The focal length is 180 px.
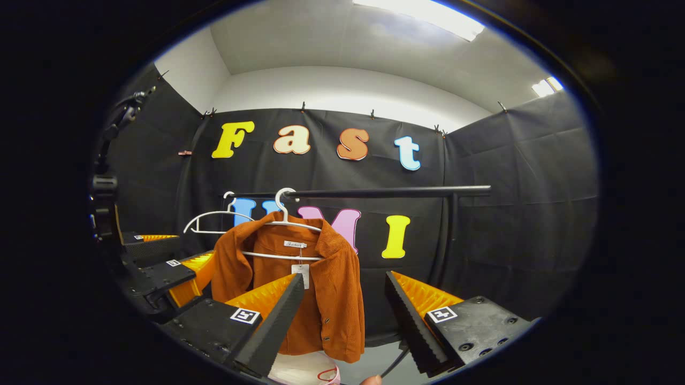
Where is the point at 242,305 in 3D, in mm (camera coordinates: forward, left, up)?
(76, 68, -82)

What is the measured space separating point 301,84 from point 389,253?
6.432 feet

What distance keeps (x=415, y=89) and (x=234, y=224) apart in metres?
2.50

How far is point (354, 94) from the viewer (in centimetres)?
151.8

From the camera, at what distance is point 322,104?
43.63 inches

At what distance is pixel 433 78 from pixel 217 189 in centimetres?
285.3

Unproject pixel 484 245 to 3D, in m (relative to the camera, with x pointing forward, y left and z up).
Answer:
(0.683, -0.781, -0.307)

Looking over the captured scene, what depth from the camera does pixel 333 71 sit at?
1576 mm

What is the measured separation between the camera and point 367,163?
3.379 feet

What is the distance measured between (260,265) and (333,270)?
0.19 metres

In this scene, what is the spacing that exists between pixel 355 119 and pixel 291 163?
571 mm

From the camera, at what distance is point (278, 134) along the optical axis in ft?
3.18

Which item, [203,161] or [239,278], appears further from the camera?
[203,161]

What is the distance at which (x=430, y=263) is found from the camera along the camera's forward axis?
38.66 inches

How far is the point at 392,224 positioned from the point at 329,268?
2.192 feet

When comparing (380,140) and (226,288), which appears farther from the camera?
(380,140)

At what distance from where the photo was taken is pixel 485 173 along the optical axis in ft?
2.57

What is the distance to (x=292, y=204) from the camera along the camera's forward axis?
903 millimetres

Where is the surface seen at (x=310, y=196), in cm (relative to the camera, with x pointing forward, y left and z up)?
(36.2, 7.3, 0.1)

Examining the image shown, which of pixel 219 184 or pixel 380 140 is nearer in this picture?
pixel 219 184

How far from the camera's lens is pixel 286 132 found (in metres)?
0.98

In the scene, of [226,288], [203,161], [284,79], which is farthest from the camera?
[284,79]

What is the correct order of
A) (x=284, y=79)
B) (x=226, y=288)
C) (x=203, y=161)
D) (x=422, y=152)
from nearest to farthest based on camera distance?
(x=226, y=288) → (x=203, y=161) → (x=422, y=152) → (x=284, y=79)
